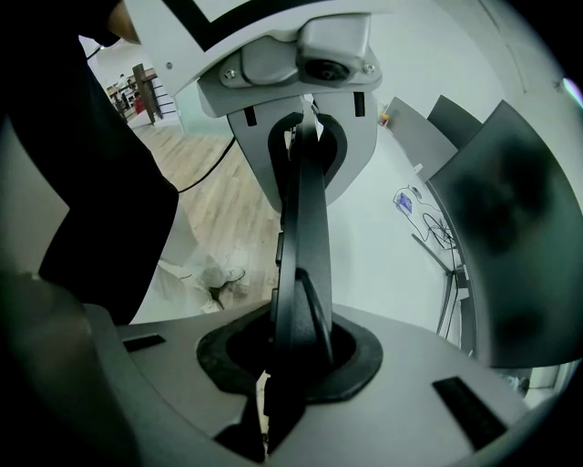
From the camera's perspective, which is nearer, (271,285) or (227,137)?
(271,285)

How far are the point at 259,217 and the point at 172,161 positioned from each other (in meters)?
1.489

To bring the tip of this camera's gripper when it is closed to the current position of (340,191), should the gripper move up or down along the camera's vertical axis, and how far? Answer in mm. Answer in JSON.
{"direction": "up", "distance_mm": 88}

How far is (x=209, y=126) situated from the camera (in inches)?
63.34

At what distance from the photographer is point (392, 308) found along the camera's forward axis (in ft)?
0.836

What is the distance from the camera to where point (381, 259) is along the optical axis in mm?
306

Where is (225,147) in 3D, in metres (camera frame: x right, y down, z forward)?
(-0.900, -1.130, 1.553)

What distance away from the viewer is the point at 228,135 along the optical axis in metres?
1.689

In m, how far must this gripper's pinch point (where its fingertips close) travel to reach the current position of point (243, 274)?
0.941

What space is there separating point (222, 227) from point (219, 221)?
75 mm

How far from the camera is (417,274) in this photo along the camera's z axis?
308 mm

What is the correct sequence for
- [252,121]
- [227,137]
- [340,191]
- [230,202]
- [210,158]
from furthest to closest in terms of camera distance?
[227,137]
[210,158]
[230,202]
[340,191]
[252,121]

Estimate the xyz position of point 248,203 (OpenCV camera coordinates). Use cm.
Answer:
(-41.4, -26.2, 122.1)

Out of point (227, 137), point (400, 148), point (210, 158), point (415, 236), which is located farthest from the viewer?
point (227, 137)

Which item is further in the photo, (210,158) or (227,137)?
(227,137)

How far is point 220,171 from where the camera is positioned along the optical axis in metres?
1.347

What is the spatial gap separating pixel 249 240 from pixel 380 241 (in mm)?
949

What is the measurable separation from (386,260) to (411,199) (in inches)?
14.03

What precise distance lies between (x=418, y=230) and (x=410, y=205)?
0.092 meters

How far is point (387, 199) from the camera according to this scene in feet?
1.360

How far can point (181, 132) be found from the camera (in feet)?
5.388

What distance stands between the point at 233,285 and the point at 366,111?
3.520ft

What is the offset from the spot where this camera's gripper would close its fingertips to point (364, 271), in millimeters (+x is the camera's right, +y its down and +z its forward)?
(169, 36, 177)

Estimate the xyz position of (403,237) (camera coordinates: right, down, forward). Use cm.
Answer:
(33.5, 1.7, 35.3)

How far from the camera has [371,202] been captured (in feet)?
1.263

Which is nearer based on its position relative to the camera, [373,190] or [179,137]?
[373,190]

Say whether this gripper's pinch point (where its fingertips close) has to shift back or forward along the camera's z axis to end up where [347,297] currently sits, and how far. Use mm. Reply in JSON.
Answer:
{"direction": "forward", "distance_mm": 146}
